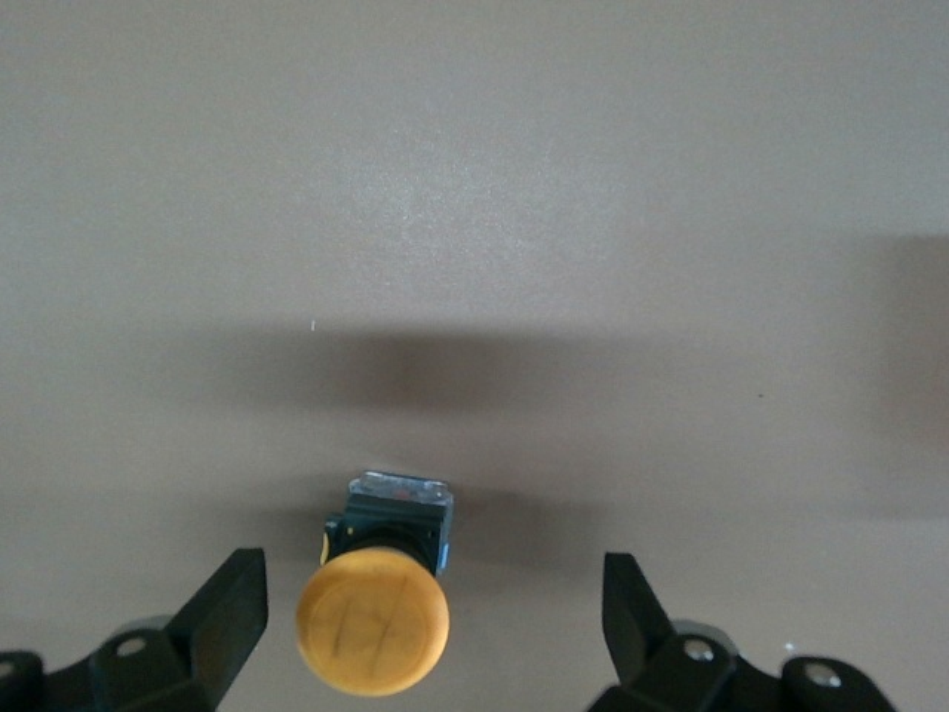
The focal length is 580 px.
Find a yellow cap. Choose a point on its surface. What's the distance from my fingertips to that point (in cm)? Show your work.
Where the fingertips would meet: pixel (440, 567), depth: about 16.4 cm
Yellow cap: pixel (371, 611), depth: about 14.1 cm
Forward = object depth - fingertip depth = 14.1 - 16.4 = -2.3 cm
Right of the fingertips: about -1.6 cm
Down from the fingertips: about 0.3 cm
Straight-line distance = sqrt(forward^2 + right^2 + down^2) = sqrt((-2.3)^2 + (-1.6)^2 + 0.3^2) = 2.8 cm
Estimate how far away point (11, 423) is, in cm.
20.8
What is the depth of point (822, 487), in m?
0.226
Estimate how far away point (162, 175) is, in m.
0.201
